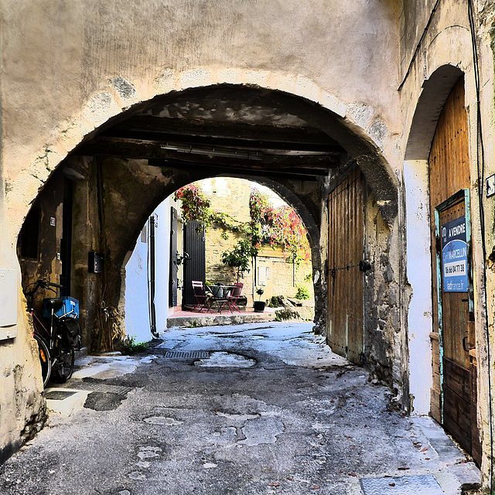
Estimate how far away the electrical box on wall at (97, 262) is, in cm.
627.3
